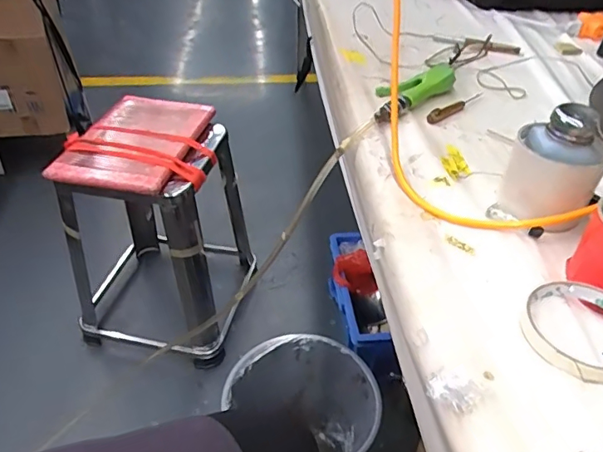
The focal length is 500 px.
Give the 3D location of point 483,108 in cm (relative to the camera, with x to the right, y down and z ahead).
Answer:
(24.4, -15.7, 67.2)

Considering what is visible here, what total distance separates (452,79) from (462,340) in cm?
44.0

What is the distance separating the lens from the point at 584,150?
0.441 meters

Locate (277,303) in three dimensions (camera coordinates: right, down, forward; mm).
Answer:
(-67, 219, 1417)

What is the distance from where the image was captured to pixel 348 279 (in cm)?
125.5

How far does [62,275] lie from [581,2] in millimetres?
1354

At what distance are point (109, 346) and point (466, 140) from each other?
3.605ft

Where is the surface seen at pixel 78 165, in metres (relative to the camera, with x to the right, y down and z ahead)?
(-0.453, -0.122, 1.021)

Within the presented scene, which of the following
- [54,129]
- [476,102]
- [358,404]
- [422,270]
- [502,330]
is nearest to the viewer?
[502,330]

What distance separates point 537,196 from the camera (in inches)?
18.22

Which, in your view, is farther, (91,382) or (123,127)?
(91,382)

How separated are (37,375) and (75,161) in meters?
0.652

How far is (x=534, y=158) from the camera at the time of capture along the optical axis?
1.486ft

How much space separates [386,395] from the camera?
1.131 m

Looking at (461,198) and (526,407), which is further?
(461,198)

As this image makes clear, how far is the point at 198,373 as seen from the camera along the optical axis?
4.162 feet

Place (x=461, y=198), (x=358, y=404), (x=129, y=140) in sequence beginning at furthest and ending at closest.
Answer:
(x=129, y=140) → (x=358, y=404) → (x=461, y=198)

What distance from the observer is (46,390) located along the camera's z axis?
4.366 feet

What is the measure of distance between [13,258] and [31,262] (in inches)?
1.78

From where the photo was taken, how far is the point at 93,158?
1.058 meters

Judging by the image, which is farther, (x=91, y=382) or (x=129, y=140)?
(x=91, y=382)

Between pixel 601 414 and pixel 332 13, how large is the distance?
91.1 cm

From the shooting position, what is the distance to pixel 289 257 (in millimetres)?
1598
